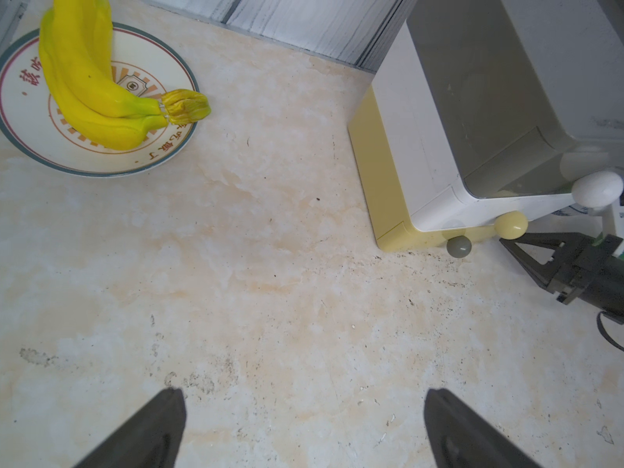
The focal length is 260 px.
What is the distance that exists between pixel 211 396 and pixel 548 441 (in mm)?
433

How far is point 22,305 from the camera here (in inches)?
8.51

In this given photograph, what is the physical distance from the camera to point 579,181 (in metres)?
0.233

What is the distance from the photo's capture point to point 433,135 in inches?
10.02

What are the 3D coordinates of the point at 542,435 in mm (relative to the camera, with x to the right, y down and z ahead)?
(299, 246, 349)

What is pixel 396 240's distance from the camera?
317 millimetres

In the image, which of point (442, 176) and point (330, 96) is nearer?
point (442, 176)

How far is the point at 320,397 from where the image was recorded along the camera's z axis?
10.80 inches

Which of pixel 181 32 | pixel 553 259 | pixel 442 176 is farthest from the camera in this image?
pixel 181 32

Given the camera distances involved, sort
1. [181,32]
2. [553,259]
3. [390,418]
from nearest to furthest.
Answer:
[390,418]
[553,259]
[181,32]

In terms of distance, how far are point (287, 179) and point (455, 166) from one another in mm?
192

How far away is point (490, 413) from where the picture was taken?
33.4 centimetres

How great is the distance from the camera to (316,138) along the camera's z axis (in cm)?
38.5

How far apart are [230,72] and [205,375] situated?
368 millimetres

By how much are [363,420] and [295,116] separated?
373 mm

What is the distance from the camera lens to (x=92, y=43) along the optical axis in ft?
0.844

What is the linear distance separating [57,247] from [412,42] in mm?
402

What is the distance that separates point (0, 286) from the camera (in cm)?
21.5

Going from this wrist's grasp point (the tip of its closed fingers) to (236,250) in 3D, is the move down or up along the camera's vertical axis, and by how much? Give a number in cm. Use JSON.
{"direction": "up", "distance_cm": 3.6}

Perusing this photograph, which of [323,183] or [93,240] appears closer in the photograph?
[93,240]

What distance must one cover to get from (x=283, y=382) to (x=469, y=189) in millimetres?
244

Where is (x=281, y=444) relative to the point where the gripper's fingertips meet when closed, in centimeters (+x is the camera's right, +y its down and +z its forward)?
(-2.5, 14.0, 15.6)

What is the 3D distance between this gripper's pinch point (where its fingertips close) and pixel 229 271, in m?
0.212

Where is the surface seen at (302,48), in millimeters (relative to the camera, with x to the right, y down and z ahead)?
(-17, -285, 444)

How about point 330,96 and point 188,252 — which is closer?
point 188,252

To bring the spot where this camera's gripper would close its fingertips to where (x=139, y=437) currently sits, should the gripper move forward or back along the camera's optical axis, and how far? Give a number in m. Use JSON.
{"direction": "back", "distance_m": 0.025}

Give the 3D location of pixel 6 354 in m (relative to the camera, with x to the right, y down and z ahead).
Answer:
(-0.262, 0.096, 0.203)
